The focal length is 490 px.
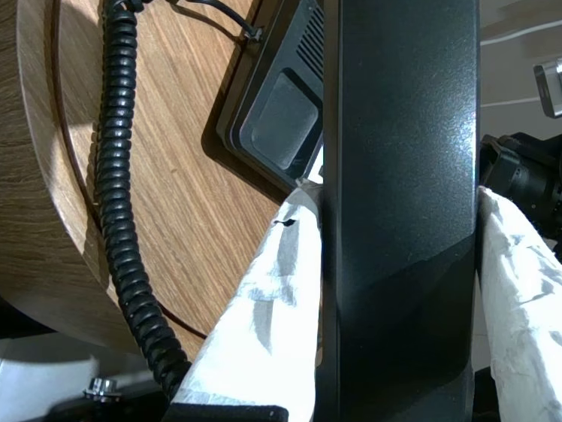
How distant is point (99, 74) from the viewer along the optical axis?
0.908 ft

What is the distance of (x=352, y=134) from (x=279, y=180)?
8.64 inches

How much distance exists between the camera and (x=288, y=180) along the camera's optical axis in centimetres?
34.5

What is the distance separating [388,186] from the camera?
0.407ft

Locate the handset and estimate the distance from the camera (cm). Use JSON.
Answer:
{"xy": [400, 99], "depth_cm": 12.4}

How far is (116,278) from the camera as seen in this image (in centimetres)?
25.9

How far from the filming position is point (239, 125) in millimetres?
315

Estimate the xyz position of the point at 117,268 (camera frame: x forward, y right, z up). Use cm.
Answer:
(26.0, -8.0, -3.0)

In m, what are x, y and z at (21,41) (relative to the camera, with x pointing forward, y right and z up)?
(0.248, -0.117, 0.077)

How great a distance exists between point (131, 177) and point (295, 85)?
0.126 metres

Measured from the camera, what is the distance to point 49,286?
0.300m

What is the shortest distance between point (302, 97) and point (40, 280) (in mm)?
199

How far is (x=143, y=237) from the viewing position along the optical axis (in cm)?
29.6

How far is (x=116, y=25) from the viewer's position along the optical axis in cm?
27.5
